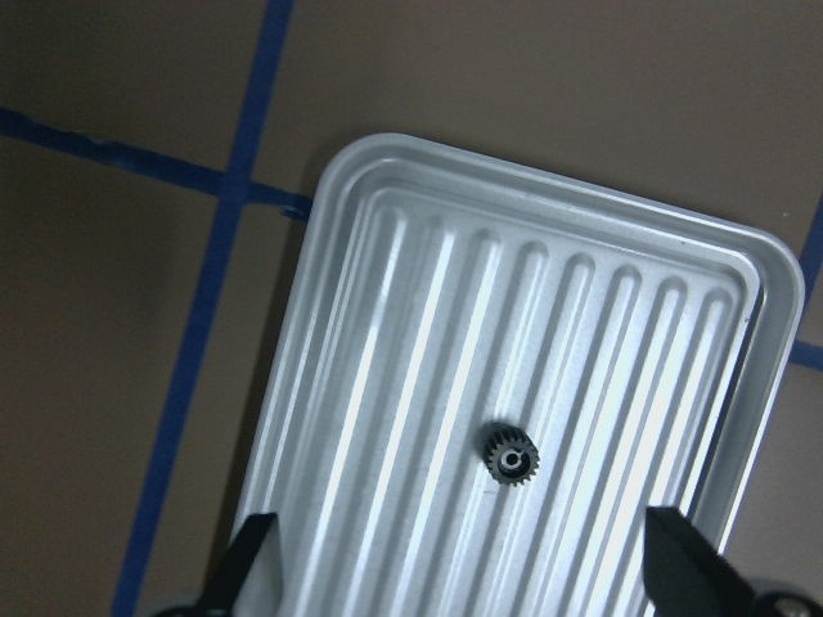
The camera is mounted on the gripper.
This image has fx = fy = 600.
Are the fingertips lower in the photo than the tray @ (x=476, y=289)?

Yes.

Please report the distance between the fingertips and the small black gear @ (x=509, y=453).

The small black gear @ (x=509, y=453) lies roughly 8.8 centimetres from the fingertips.

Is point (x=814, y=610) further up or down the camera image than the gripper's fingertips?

Point (x=814, y=610) is further down in the camera image.

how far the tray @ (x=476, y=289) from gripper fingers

Distance from the fingertips to the tray @ (x=476, y=289): 10.8 centimetres.

